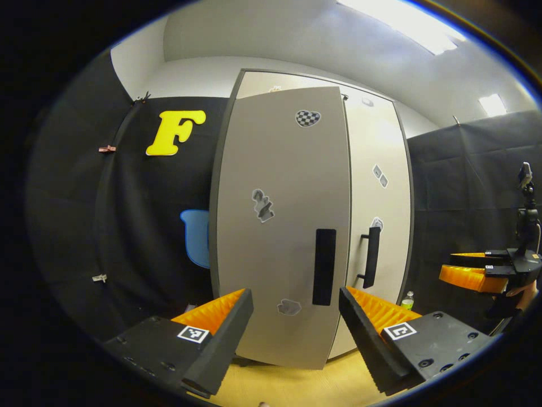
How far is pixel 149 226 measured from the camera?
2.334 ft

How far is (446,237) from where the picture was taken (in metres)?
0.772

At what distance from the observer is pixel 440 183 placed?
85.9cm

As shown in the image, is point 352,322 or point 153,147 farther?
point 153,147

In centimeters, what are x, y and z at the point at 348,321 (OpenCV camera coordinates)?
(5.5, 10.1, 9.8)

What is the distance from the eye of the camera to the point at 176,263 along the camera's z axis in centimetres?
73.6

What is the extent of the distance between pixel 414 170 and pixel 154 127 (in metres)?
1.809

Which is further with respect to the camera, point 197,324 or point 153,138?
point 153,138

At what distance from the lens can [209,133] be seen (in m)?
0.818

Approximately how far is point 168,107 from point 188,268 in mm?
975

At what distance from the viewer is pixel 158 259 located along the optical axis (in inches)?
27.93

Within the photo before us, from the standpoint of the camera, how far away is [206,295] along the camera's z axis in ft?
2.483

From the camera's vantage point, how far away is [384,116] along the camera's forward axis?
45.0cm

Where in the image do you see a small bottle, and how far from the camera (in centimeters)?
[410,299], 52.0 centimeters

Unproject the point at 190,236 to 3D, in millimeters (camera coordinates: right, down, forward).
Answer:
(-379, 167, 772)

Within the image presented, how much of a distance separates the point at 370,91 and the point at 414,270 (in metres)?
1.395

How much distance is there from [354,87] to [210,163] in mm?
715

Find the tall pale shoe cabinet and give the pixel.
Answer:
(372,141)

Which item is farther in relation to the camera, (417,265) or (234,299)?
(417,265)
